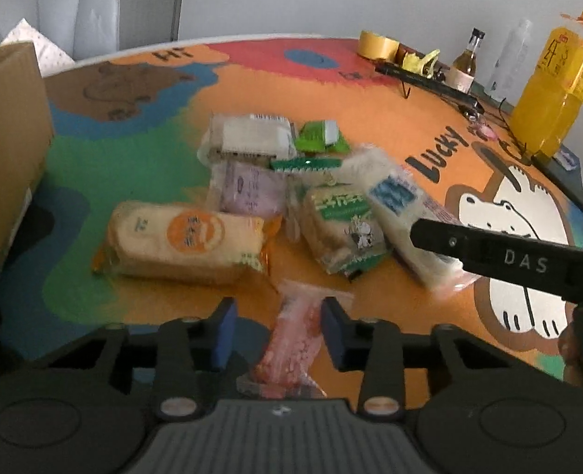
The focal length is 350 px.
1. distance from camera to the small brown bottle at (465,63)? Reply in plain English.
The small brown bottle at (465,63) sits about 55.1 centimetres away.
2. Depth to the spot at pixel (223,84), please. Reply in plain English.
The spot at pixel (223,84) sits about 37.2 centimetres away.
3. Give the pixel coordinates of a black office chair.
I can't see the black office chair here.
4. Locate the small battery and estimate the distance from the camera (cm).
I can't tell, because I don't see any small battery.
